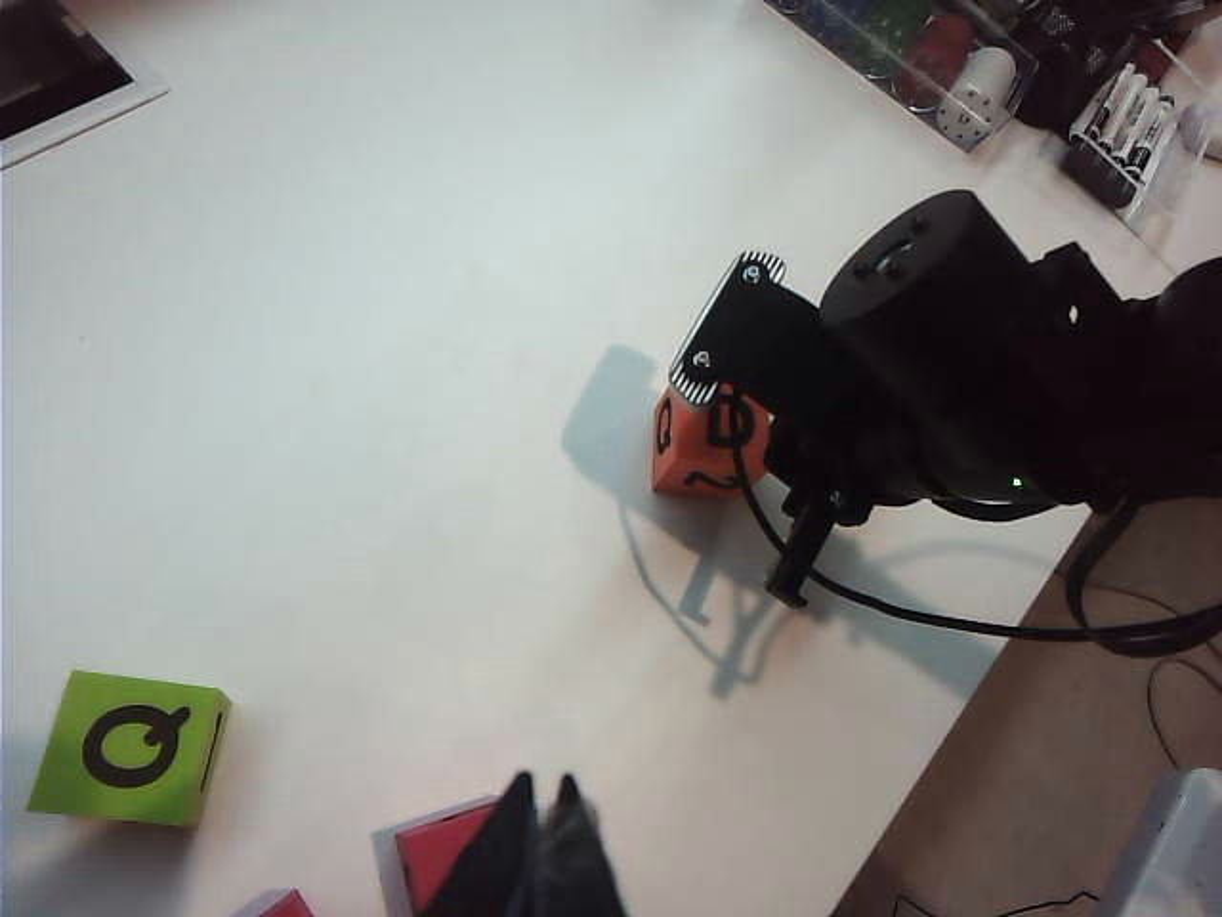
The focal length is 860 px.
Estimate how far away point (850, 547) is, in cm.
50.6
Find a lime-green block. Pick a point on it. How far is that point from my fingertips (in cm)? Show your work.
Where the fingertips would meet: pixel (542, 808), depth ≈ 9.5 cm
Lime-green block: pixel (130, 747), depth ≈ 32.0 cm
Ahead = object depth - fingertip depth = 32.0 - 9.5 = 22.5 cm
Right of the fingertips ≈ -17.3 cm
Down from the fingertips ≈ 6.8 cm
Distance = √(ahead² + right² + down²) = √(22.5² + (-17.3)² + 6.8²) = 29.2 cm
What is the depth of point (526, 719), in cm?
41.6
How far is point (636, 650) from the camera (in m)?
0.444
